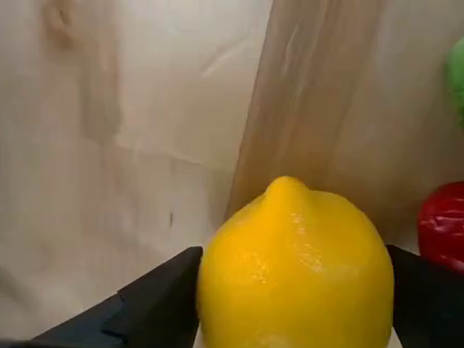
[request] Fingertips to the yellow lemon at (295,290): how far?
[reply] Looks like 3.6 cm.
